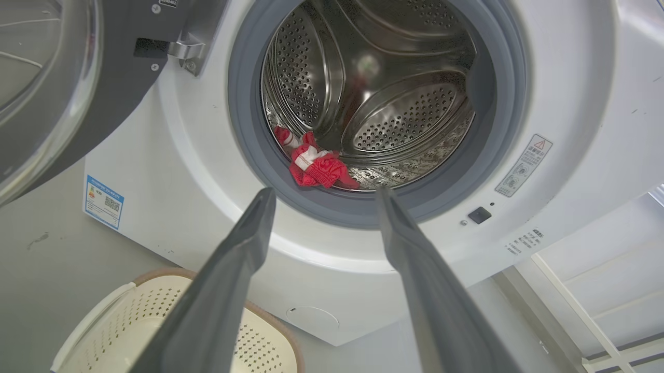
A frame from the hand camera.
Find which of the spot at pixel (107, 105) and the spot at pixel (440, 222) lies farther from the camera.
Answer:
the spot at pixel (440, 222)
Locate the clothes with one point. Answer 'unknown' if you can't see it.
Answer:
(316, 167)
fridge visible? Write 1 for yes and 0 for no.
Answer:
0
